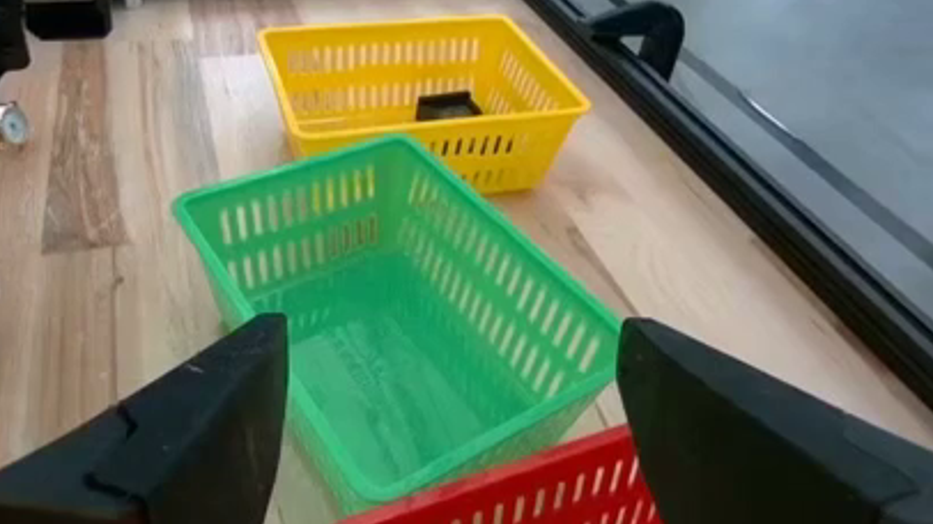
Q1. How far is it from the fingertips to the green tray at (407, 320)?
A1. 224mm.

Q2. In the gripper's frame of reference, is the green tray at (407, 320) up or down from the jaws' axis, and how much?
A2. Down by 102mm.

